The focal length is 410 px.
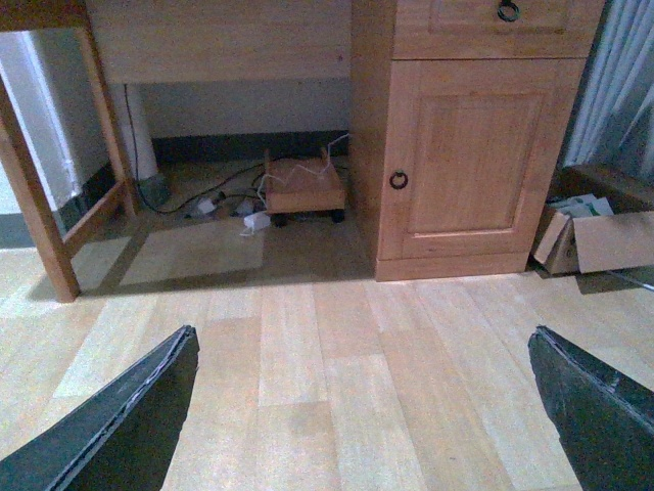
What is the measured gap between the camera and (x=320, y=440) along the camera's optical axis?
2.223 ft

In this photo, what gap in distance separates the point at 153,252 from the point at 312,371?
67.2 cm

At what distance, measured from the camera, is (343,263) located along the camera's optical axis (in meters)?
1.14

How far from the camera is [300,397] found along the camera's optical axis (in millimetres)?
754

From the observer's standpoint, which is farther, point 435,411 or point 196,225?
point 196,225

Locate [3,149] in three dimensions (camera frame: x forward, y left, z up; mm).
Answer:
(800, 643, 200)

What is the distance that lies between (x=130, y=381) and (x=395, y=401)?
28.68 inches

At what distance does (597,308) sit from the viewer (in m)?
0.95

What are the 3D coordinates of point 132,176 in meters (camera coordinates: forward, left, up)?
(1.388, 0.669, 0.254)

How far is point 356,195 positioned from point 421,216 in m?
0.30

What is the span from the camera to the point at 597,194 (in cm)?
118.5

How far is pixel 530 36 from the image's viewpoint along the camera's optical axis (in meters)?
0.81

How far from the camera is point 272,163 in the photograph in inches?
64.22

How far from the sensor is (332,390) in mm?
767

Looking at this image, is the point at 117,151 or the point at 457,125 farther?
the point at 117,151

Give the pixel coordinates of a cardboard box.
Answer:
(593, 235)

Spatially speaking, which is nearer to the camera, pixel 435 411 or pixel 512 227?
pixel 435 411

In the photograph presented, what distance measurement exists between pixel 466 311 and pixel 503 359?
15.4 cm
